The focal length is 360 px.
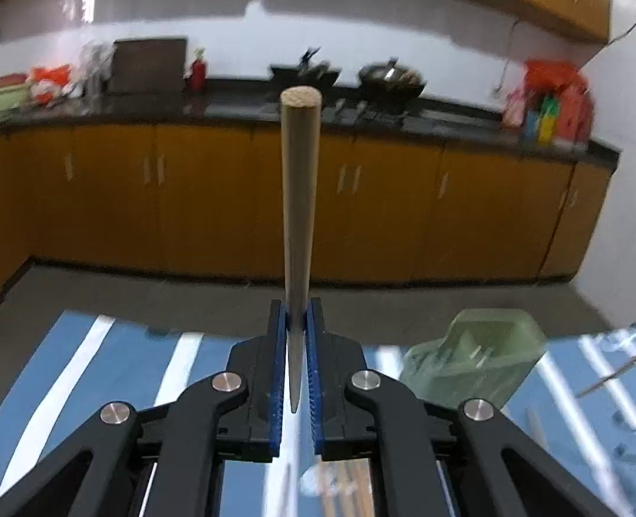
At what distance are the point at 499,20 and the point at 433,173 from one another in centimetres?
116.7

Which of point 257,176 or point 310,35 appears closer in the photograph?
point 257,176

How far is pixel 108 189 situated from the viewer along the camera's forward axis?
1290 millimetres

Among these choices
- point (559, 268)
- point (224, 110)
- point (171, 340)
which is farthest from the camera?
point (559, 268)

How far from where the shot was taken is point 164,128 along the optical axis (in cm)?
119.9

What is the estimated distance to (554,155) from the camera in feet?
4.686

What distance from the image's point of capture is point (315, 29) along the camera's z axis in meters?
1.550

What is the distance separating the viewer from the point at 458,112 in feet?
5.986

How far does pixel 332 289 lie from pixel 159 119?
1.045m

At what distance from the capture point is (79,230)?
137.2 cm

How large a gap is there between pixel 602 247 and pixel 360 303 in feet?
4.870

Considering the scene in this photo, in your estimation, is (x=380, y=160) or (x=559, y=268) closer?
(x=380, y=160)

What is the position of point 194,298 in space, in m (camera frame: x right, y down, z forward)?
(-0.527, 0.179, 1.493)

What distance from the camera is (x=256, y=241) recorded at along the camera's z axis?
1.492 meters

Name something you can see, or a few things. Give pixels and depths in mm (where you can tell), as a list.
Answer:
- dark counter (239, 108): 1326 mm
- pale green utensil holder (474, 355)
- wooden chopstick (299, 202)
- blue striped tablecloth (110, 379): 365 mm

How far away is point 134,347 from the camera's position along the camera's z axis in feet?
1.369

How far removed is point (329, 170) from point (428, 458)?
4.460ft

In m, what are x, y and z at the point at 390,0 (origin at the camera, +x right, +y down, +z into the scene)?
(0.400, -1.306, 1.500)
